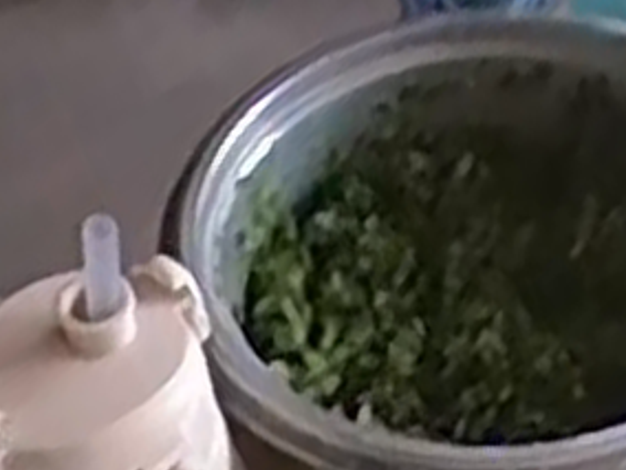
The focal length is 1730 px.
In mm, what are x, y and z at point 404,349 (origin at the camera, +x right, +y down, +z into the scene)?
(38, 47, 714)

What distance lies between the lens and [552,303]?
30.36 inches

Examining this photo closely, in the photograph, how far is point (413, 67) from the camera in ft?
2.51

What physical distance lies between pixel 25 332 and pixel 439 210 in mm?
261

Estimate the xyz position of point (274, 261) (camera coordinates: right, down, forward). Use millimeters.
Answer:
(-16, 11, 742)

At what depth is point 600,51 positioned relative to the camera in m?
0.75

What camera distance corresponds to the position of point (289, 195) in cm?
76.0

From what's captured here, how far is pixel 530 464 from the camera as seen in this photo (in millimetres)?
587

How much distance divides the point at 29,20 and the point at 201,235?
1688 millimetres

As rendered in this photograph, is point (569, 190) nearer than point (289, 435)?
No

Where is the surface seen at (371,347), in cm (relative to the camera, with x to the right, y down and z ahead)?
(2.4, 4.7, 71.7)

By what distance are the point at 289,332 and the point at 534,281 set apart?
0.400 feet

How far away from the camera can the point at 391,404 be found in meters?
0.71

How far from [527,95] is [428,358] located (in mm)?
136

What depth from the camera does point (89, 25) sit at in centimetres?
230.2

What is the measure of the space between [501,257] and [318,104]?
0.11m

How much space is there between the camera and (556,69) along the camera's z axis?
76.0 centimetres

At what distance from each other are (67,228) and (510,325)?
5.841 feet

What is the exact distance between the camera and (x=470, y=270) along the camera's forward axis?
0.75 m

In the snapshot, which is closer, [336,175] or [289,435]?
[289,435]
